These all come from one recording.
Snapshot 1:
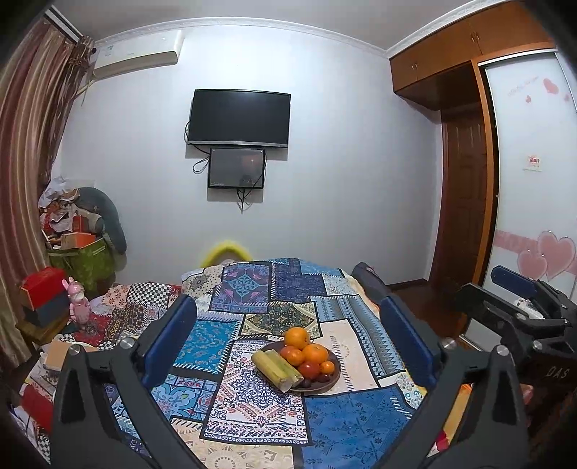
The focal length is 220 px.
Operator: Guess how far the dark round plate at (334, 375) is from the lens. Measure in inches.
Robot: Approximately 15.8 inches
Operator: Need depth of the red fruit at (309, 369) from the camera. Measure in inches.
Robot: Approximately 15.4 inches
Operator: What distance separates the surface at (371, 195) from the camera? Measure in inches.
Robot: Approximately 72.2 inches
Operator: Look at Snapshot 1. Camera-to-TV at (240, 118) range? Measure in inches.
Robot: Approximately 54.9 inches
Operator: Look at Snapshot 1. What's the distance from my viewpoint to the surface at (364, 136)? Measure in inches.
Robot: Approximately 67.4 inches
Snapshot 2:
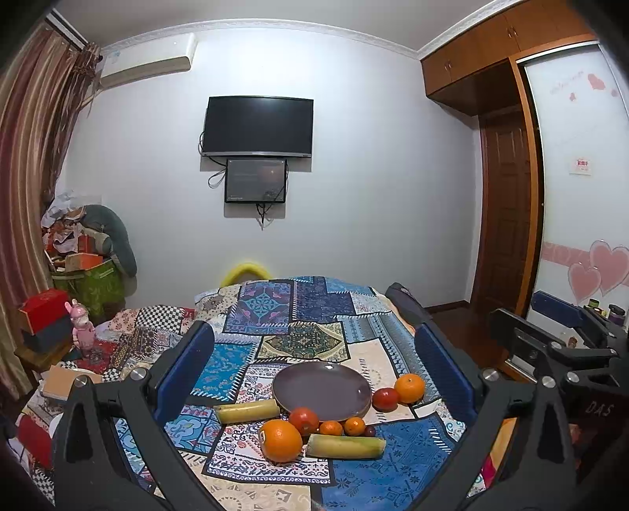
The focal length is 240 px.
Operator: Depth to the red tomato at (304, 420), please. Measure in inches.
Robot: Approximately 11.4 inches
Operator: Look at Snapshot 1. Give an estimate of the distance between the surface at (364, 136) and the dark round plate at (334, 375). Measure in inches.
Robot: Approximately 71.6 inches
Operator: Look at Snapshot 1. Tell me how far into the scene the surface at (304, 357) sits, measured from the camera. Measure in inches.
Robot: Approximately 16.5 inches
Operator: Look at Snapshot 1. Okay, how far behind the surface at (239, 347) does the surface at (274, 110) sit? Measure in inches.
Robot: Approximately 37.4 inches
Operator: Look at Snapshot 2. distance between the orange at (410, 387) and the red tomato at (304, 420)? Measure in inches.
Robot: Approximately 8.6 inches
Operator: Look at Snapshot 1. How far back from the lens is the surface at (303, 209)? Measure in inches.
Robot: Approximately 67.3 inches
